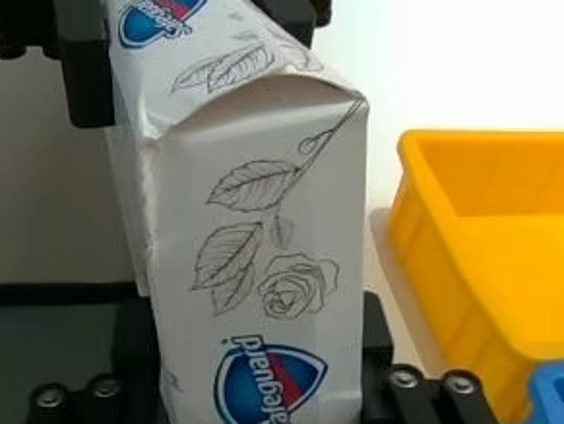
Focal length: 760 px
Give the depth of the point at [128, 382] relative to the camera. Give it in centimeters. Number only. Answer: 15
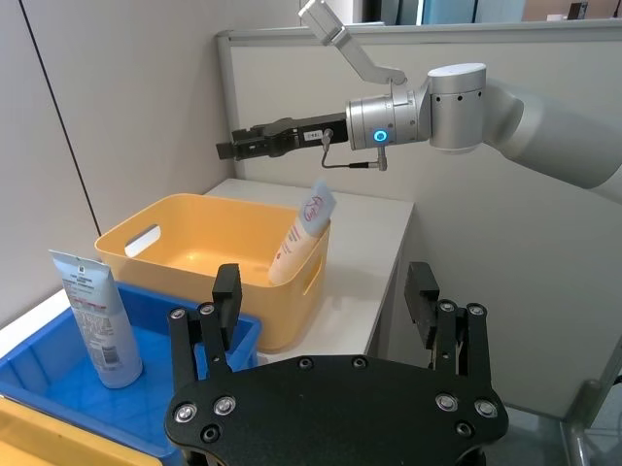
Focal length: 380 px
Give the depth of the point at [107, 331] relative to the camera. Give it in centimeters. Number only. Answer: 39
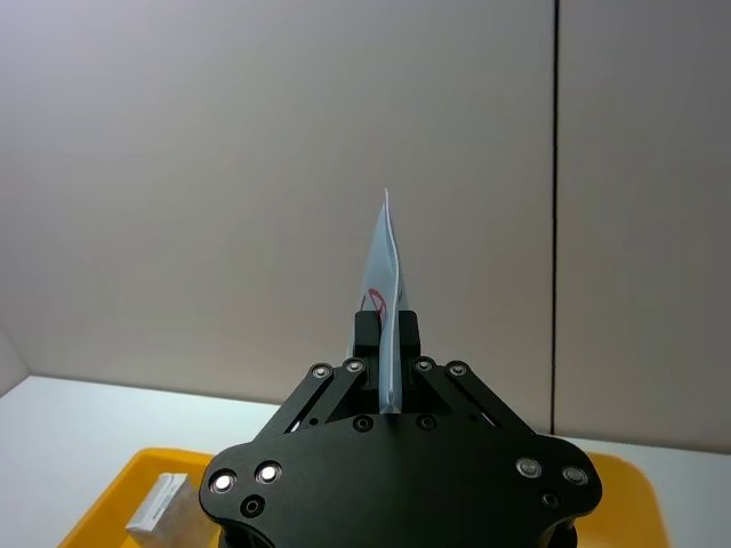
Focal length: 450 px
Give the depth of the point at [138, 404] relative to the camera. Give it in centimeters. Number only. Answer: 75
